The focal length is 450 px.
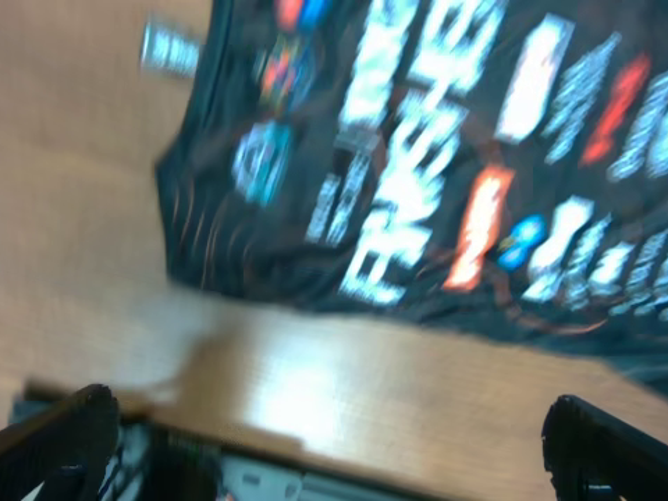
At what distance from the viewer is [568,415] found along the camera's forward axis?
87mm

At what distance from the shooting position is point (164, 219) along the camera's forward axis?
36.1 centimetres

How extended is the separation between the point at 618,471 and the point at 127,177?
362 millimetres

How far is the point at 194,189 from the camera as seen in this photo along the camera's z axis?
35.6cm

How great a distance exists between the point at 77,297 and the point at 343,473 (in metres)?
0.28

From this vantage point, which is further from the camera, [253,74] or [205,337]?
[205,337]

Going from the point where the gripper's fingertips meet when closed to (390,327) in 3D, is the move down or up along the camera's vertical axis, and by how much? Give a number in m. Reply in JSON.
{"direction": "down", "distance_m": 0.033}

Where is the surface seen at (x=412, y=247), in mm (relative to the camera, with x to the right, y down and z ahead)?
(66, -3, 379)

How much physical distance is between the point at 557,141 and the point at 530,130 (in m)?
0.03

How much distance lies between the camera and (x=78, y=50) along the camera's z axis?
0.33 meters

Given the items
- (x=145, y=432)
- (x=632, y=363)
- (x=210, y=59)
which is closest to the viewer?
(x=210, y=59)

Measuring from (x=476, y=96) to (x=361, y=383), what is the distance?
26.1 cm

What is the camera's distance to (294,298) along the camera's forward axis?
1.244 ft

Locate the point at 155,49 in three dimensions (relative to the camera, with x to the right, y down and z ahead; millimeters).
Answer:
(-133, -150, 335)

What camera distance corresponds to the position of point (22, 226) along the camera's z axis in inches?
13.98

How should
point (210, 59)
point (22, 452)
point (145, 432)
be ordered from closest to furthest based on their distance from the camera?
1. point (22, 452)
2. point (210, 59)
3. point (145, 432)

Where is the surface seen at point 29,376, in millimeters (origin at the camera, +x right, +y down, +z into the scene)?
(-259, 107, 381)

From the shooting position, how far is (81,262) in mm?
365

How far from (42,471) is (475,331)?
373 millimetres

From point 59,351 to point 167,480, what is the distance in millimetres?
144

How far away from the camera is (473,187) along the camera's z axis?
0.37 meters

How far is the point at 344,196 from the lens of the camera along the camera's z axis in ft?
1.20

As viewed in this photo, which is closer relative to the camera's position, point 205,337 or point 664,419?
point 205,337

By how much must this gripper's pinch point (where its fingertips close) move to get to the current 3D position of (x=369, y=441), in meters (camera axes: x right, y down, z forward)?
(0.034, 0.143, 0.322)

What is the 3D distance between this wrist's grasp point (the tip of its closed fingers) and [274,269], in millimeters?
280

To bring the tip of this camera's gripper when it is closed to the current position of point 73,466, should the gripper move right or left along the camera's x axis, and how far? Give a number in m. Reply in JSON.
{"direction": "left", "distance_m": 0.047}

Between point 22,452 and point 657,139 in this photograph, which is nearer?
point 22,452
